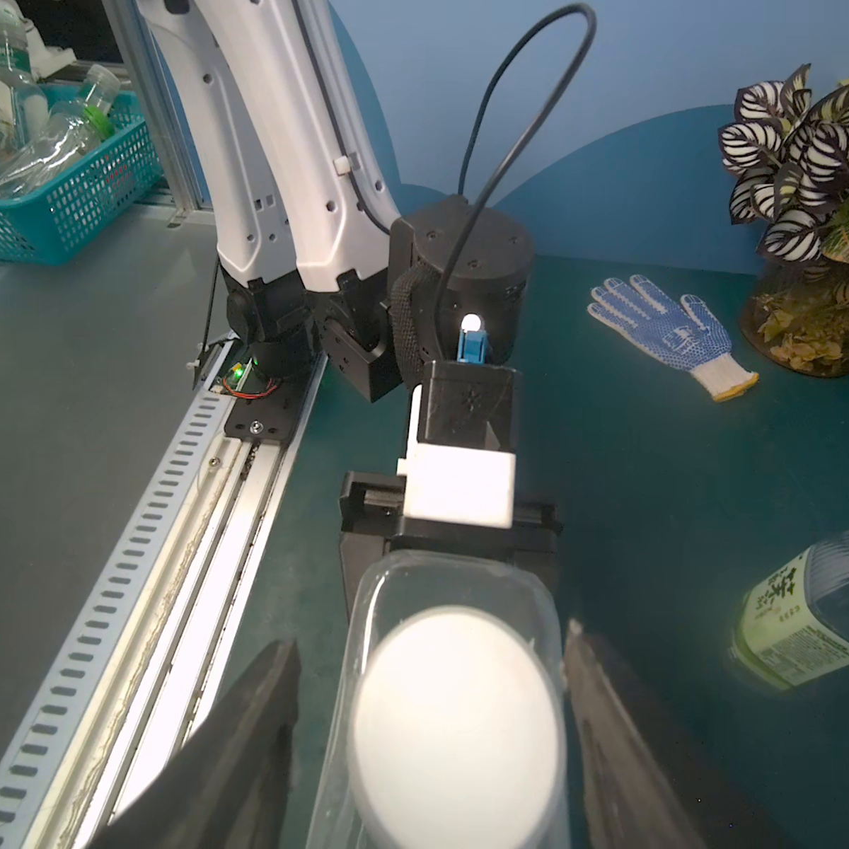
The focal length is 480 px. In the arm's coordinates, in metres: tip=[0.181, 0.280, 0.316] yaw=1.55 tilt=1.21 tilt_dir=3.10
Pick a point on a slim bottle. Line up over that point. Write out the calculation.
Slim bottle: at (833, 617)
Where the gripper would land: (450, 673)
Gap right in the picture ≈ 0.250 m
Gap up in the picture ≈ 0.080 m
Picture right, in the arm's axes = (cos(yaw), sin(yaw)) = (cos(1.55), sin(1.55)) = (0.021, 1.000)
Picture up, in the arm's axes = (-sin(yaw), cos(yaw)) = (-1.000, 0.021)
Move = gap right · picture right + gap up · picture up = 0.250 · (0.021, 1.000) + 0.080 · (-1.000, 0.021) = (-0.075, 0.252) m
Goal = tip + move = (0.181, 0.280) + (-0.075, 0.252) = (0.106, 0.532) m
Distance to move = √((-0.075)² + 0.252²) = 0.263 m
Already lined up (within 0.02 m)? 0.263 ≥ 0.02, so no
